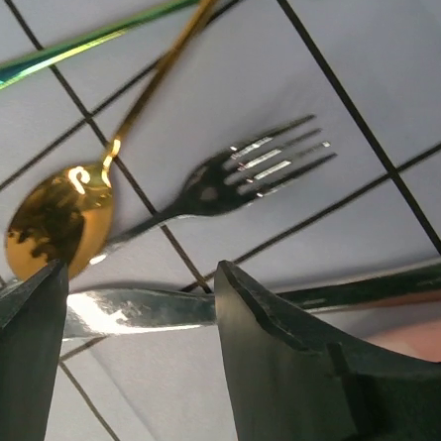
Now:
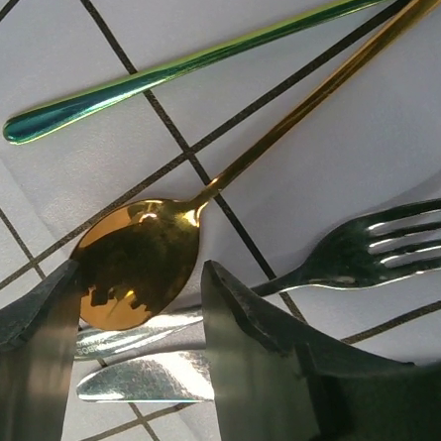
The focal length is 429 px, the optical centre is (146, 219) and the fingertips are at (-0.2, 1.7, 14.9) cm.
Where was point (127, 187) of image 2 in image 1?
[39, 149]
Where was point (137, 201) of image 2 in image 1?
[59, 168]
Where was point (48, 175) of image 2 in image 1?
out of view
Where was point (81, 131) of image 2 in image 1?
out of view
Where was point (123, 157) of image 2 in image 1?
[34, 123]
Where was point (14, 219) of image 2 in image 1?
out of view
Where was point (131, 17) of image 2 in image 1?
[37, 3]
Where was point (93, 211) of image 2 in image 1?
[10, 172]
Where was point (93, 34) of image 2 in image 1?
[5, 16]
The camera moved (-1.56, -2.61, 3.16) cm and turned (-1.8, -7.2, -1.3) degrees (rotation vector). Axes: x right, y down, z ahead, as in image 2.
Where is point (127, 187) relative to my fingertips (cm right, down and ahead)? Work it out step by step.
Same point in image 1: (39, 149)
Lens distortion: small
With the camera's turn undone = (39, 149) rotated by (1.8, 7.2, 1.3) degrees = (96, 135)
Disparity in y = 135 − 187 = -52 px
Pixels from centre = 135 − 219 = -84 px
Depth = (focal length × move down − pixels from centre × move ahead) / disparity = (429 × (-2.61) − (-84) × 3.16) / (-52) = (-1119.69 − (-265.44)) / (-52) = -854.25 / (-52) = 16.4 cm
Right of the camera = (x − centre x) × depth / focal length = (127 − 146) × 16.4 / 429 = -0.7 cm
Down from the camera = (y − centre y) × depth / focal length = (187 − 219) × 16.4 / 429 = -1.2 cm
From the fingertips = (right, down, depth) − fingertips = (-0.7, -1.2, 16.4) − (-0.2, 1.7, 14.9) = (-0.5, -2.9, 1.5) cm
If I closed now, would that point be between the fingertips? no
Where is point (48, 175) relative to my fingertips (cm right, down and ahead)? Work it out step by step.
Same point in image 1: out of view, so can't triangulate
Depth by eye ≈ 16.8 cm
Right of the camera = (x − centre x) × depth / focal length = (48 − 146) × 16.8 / 429 = -3.8 cm
Down from the camera = (y − centre y) × depth / focal length = (175 − 219) × 16.8 / 429 = -1.7 cm
From the fingertips = (right, down, depth) − fingertips = (-3.8, -1.7, 16.8) − (-0.2, 1.7, 14.9) = (-3.6, -3.4, 1.9) cm
If I closed now, would that point be between the fingertips? no
